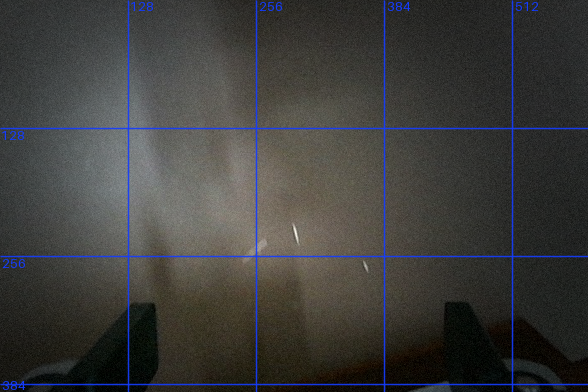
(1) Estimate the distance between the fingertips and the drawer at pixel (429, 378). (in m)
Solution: Estimated at 0.152 m.
